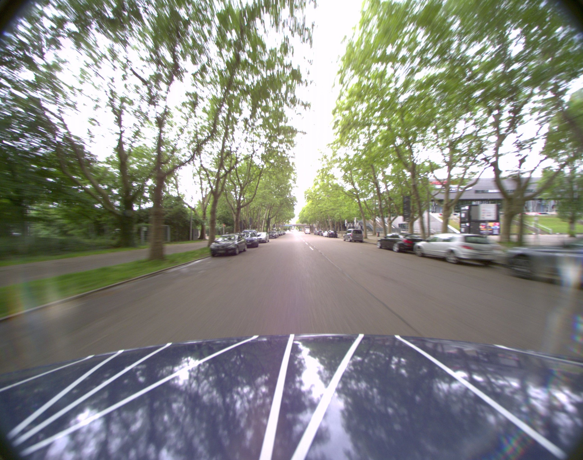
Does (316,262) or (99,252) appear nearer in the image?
(316,262)

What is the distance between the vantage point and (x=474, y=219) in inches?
1658

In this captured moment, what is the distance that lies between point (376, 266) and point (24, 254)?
19.0 m

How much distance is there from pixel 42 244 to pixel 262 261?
1525cm

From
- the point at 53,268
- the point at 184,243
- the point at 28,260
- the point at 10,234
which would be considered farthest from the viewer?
the point at 184,243

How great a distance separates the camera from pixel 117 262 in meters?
11.4

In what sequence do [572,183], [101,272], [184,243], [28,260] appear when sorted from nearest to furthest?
[101,272], [28,260], [184,243], [572,183]

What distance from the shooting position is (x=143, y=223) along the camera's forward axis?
24380mm

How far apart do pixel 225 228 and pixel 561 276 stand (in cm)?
3949

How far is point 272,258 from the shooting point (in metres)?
12.2

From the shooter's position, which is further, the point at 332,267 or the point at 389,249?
the point at 389,249

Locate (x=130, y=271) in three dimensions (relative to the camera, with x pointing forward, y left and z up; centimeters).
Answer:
(856, 679, -165)

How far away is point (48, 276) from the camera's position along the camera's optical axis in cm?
791

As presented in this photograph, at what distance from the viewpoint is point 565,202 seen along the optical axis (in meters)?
31.0

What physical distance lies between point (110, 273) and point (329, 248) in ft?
43.7

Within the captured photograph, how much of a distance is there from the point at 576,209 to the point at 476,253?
4085cm

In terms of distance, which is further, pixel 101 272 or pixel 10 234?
pixel 10 234

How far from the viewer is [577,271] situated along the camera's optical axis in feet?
17.5

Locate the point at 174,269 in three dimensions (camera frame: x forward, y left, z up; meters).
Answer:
(9.53, 5.51, -1.71)

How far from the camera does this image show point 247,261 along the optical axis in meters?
11.5

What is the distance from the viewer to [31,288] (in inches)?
246

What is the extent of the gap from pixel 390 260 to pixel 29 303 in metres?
12.9

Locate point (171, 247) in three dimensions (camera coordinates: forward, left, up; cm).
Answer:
(1982, 1175, -144)
